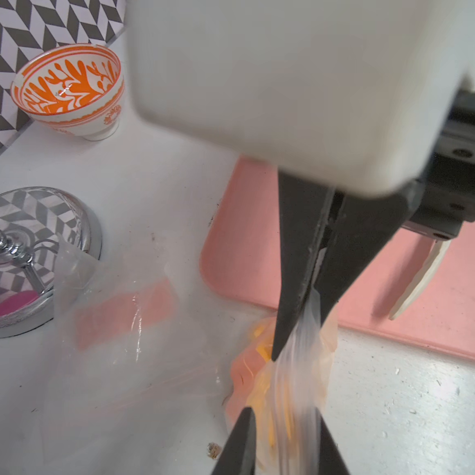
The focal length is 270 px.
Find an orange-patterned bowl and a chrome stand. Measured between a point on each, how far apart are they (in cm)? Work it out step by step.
Orange-patterned bowl: at (69, 93), depth ≈ 34.8 cm
Chrome stand: at (13, 258), depth ≈ 26.5 cm
Offset across the image ≈ 19.6 cm
Depth offset = 34.8 - 26.5 = 8.3 cm
Straight-line distance = √(offset across the image² + depth offset²) = √(19.6² + 8.3²) = 21.3 cm
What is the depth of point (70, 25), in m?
0.409
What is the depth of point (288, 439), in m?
0.100
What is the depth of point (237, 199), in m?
0.300
